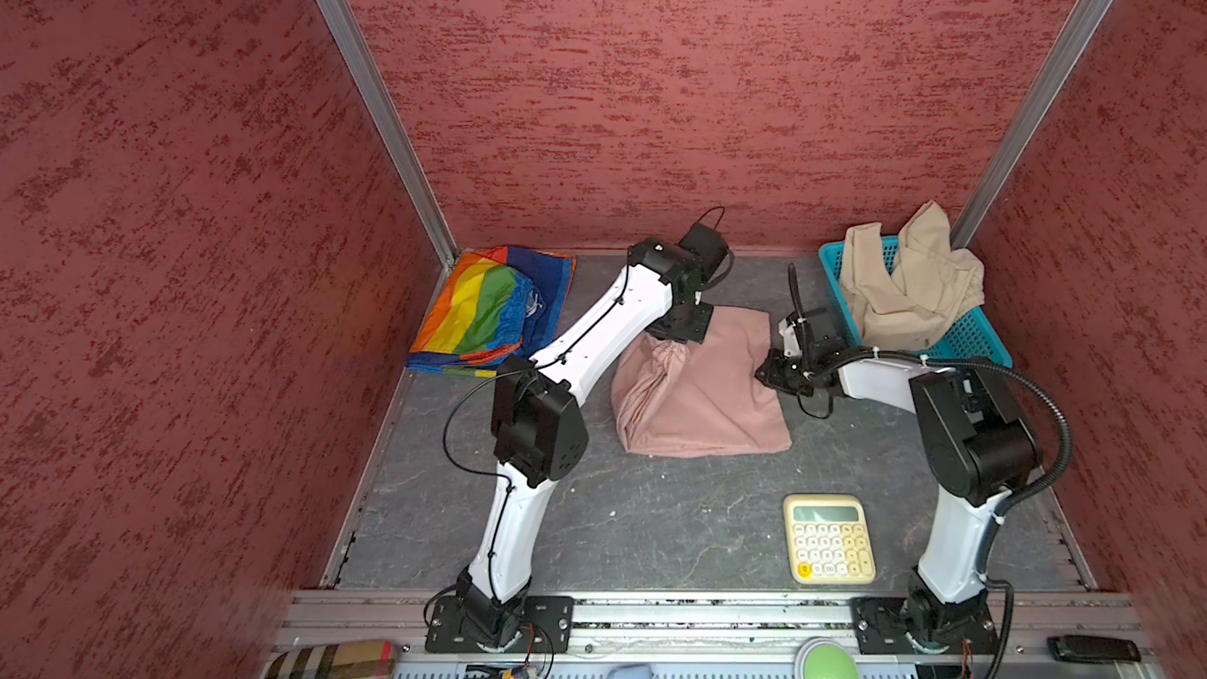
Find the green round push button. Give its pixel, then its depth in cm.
(827, 677), 70.4 cm
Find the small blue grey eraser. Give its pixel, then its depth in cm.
(626, 677), 70.7 cm
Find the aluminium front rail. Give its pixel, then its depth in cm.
(646, 665), 72.4 cm
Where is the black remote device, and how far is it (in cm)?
(1063, 647), 71.8 cm
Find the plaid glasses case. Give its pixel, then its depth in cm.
(340, 668), 68.5 cm
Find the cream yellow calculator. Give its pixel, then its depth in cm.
(827, 536), 81.6 cm
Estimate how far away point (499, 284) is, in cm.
109.9
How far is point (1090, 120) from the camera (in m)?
0.873
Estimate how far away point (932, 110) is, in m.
1.007
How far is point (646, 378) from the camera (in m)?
0.894
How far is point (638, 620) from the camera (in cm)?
76.8
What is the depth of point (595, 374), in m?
0.576
